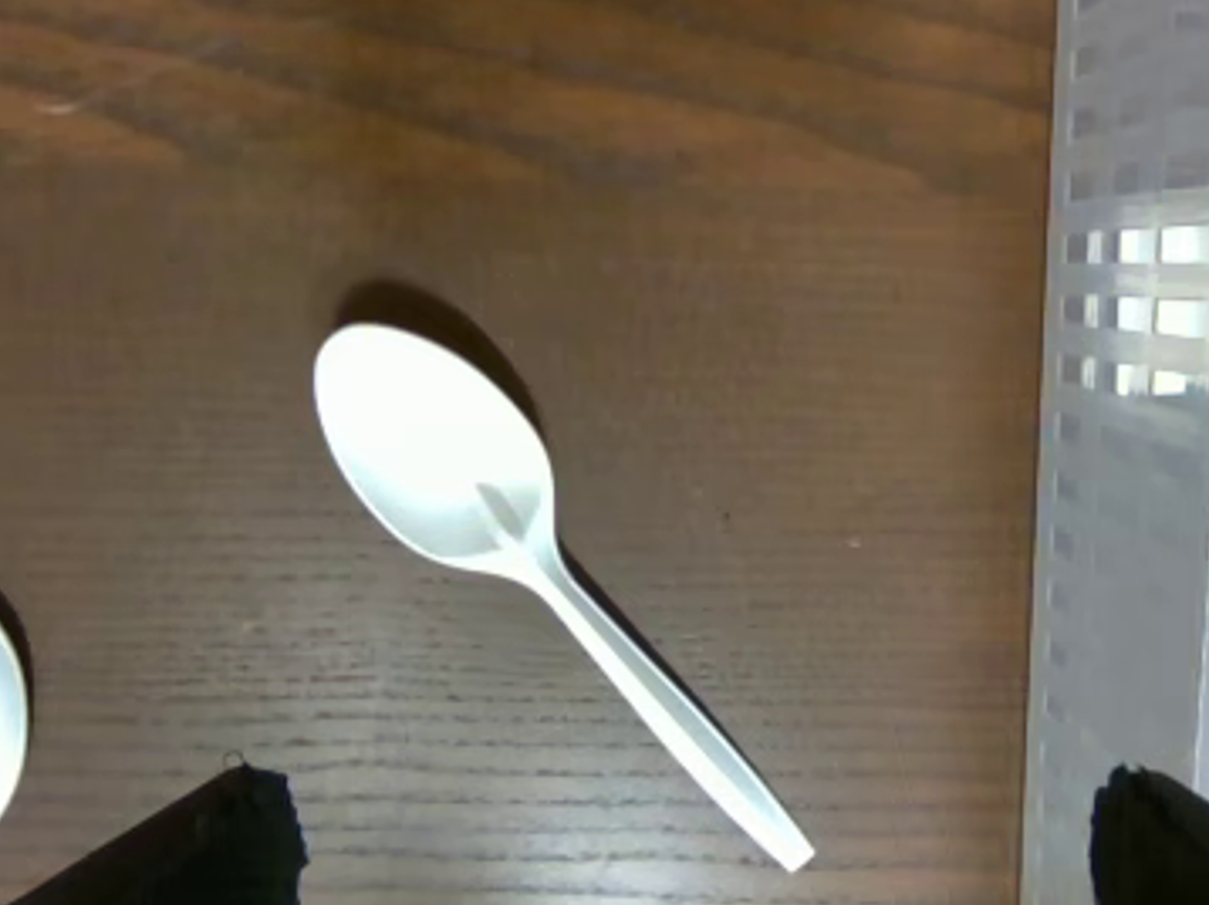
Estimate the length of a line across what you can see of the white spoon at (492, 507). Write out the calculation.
True size ≈ 13.9 cm
Endpoints: (329, 344), (751, 766)
Apparent size = √((751 - 329)² + (766 - 344)²) = 597 px
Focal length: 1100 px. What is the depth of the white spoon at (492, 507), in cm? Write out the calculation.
Depth = focal length · true size / apparent size = 1100 · 13.9 / 597 = 25.6 cm
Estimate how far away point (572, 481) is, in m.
0.25
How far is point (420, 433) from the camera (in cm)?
23.3
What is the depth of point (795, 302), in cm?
25.0
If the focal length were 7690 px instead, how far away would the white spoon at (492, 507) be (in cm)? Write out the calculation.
Depth = focal length · true size / apparent size = 7690 · 13.9 / 597 = 179.0 cm
